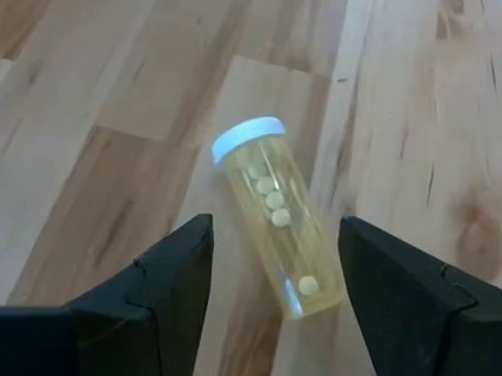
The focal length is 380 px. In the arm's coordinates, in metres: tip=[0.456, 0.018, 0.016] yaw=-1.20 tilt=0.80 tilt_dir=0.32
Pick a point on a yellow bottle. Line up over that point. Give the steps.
Yellow bottle: at (280, 214)
Where the gripper would land: (274, 252)
Error right in the picture ≈ 0.002 m
Error up in the picture ≈ 0.014 m
Picture right, in the arm's axes = (cos(yaw), sin(yaw)) = (cos(-1.20), sin(-1.20)) = (0.362, -0.932)
Picture up, in the arm's axes = (-sin(yaw), cos(yaw)) = (0.932, 0.362)
Move = error right × picture right + error up × picture up = 0.002 × (0.362, -0.932) + 0.014 × (0.932, 0.362) = (0.014, 0.003) m
New position = tip + move = (0.456, 0.018) + (0.014, 0.003) = (0.470, 0.021) m
Distance to move = √(0.014² + 0.003²) = 0.014 m
Lined up already (within 0.02 m)? 0.014 < 0.02, so yes
